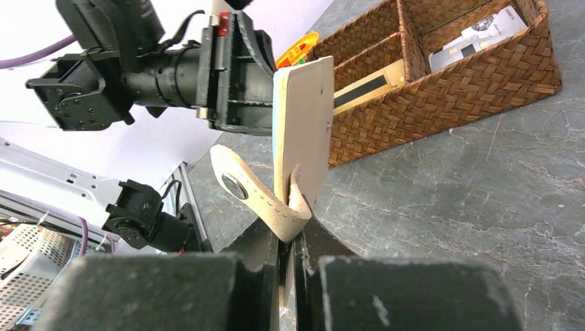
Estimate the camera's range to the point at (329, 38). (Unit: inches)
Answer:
17.7 in
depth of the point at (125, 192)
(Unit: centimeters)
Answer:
46.8 cm
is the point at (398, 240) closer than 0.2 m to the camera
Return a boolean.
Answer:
False
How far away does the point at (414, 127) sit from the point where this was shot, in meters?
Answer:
0.318 m
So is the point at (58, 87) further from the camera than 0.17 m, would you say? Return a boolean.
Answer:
True
